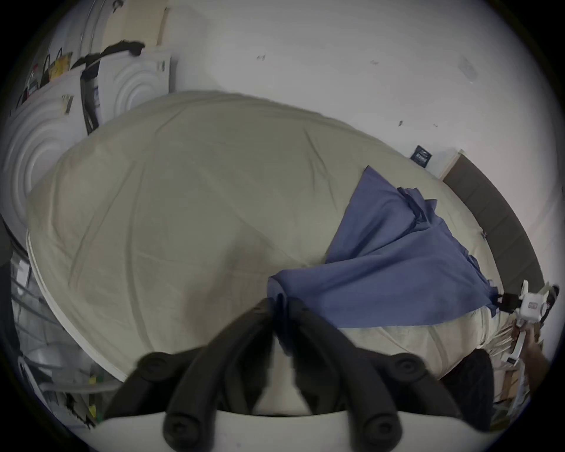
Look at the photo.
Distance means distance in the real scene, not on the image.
line length pixel (382, 114) to pixel (234, 192) - 1.133 meters
pixel (234, 192) depth (from camera) - 0.243 meters
closer: pixel (404, 170) or pixel (246, 88) - pixel (404, 170)
pixel (209, 98) distance from lens - 0.596 meters
pixel (382, 114) depth (from camera) - 0.800 meters
